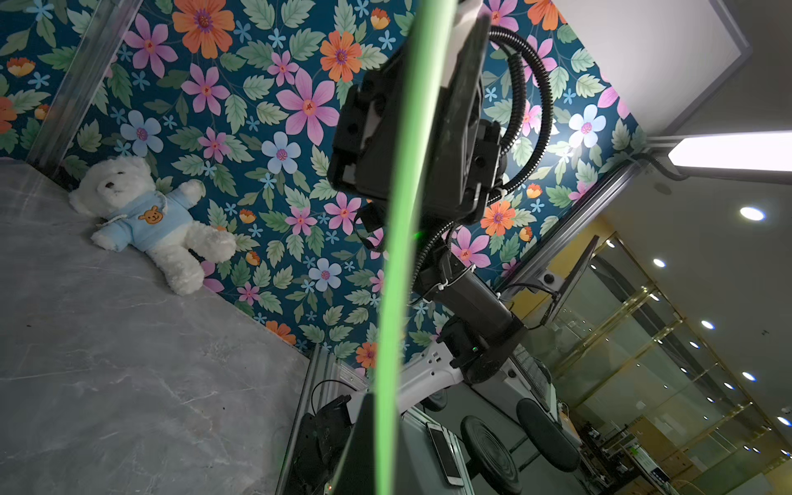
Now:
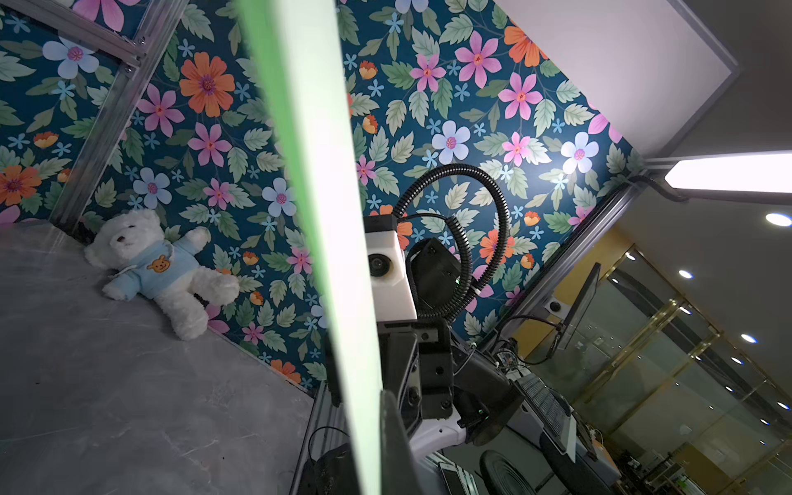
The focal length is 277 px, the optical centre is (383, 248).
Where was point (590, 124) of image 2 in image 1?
[601, 97]
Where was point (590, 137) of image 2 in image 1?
[599, 111]
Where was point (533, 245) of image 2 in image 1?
[533, 218]
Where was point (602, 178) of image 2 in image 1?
[606, 154]
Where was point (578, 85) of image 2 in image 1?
[593, 54]
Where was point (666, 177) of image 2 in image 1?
[669, 154]
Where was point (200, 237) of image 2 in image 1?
[194, 191]
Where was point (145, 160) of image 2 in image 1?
[133, 102]
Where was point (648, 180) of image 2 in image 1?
[650, 158]
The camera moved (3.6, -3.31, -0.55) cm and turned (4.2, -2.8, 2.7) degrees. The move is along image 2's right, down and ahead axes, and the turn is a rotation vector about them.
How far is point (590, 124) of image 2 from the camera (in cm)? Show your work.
Match in image 1: (601, 97)
Lens distortion: small, but non-square pixels can throw off triangulation
Estimated depth ≈ 63.9 cm
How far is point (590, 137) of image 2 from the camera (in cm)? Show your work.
Match in image 1: (599, 111)
Lens distortion: small, but non-square pixels can throw off triangulation
Estimated depth ≈ 64.5 cm
